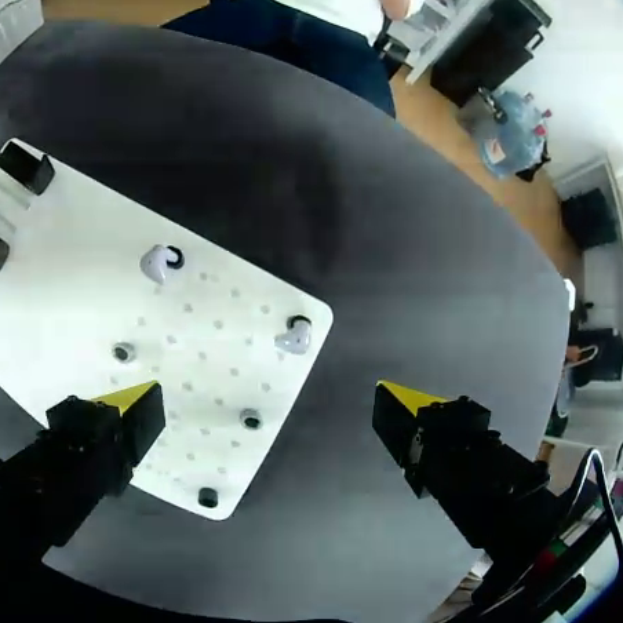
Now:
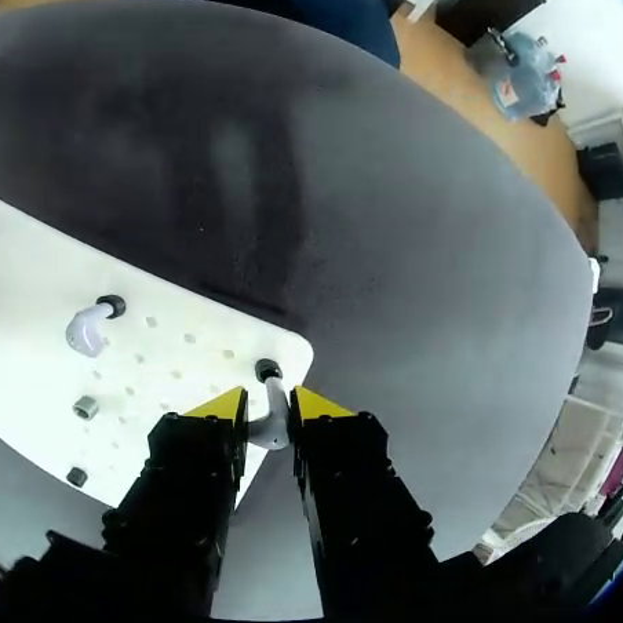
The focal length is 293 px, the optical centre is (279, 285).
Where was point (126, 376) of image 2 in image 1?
[170, 325]
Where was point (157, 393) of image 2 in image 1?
[199, 342]
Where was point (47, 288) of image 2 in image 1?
[106, 240]
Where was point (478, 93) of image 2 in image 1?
[468, 152]
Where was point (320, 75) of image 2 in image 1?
[340, 115]
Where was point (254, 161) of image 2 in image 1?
[292, 170]
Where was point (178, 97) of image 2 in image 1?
[236, 116]
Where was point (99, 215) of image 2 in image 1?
[165, 191]
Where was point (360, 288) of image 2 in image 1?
[369, 272]
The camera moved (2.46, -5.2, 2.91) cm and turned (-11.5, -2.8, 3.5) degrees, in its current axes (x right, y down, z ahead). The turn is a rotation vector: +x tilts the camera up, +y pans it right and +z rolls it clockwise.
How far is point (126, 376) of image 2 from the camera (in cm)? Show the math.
Match in image 1: (170, 325)
Lens distortion: too large to triangulate
Estimated depth ≈ 12.8 cm
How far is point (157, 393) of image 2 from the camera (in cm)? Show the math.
Match in image 1: (199, 342)
Lens distortion: too large to triangulate
Estimated depth ≈ 13.1 cm
